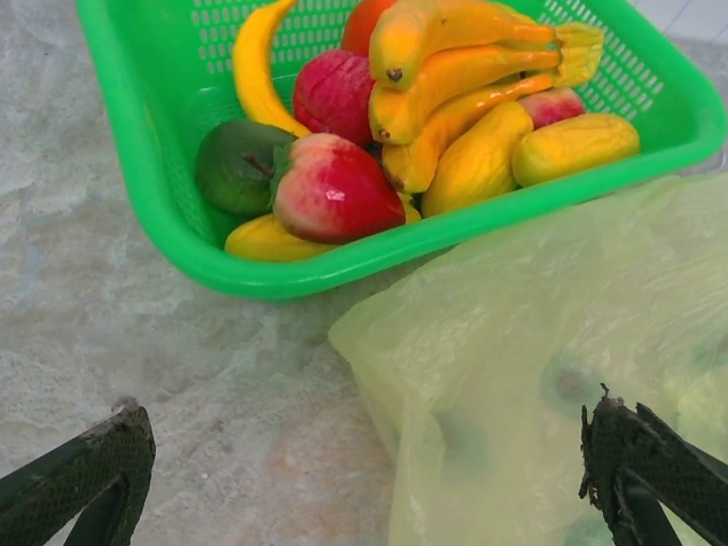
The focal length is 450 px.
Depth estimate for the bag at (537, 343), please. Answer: 30 centimeters
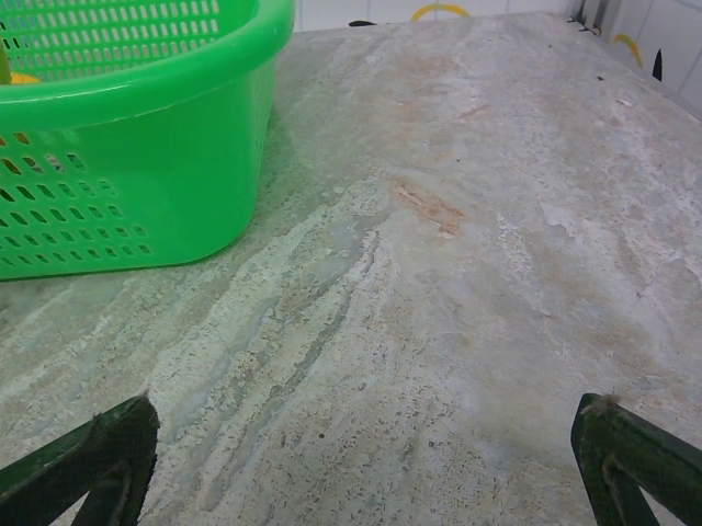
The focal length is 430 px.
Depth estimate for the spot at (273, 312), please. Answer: 18 centimeters
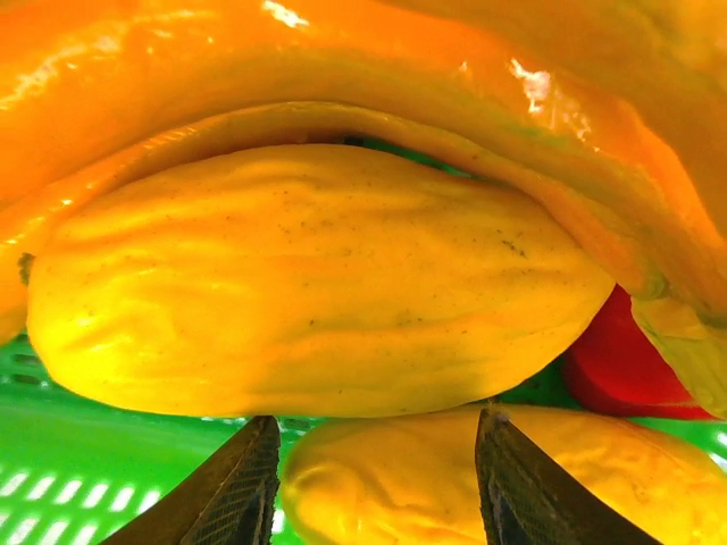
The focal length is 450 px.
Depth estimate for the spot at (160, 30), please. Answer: 6 centimeters
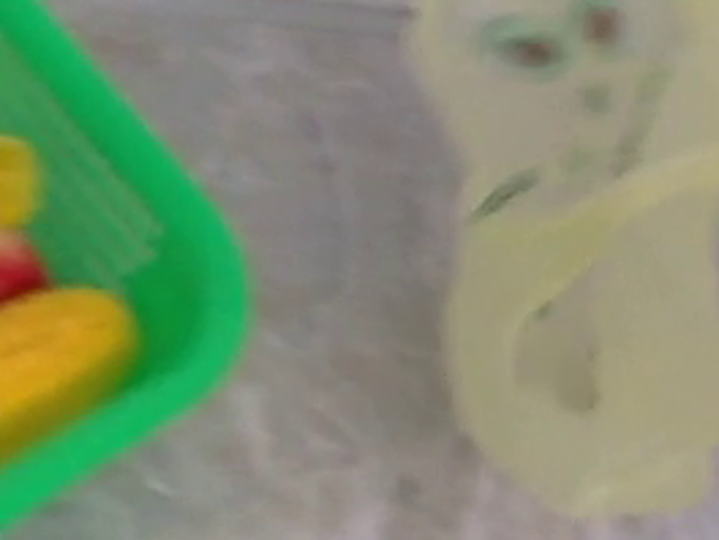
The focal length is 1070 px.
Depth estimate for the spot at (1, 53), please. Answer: 46 centimeters
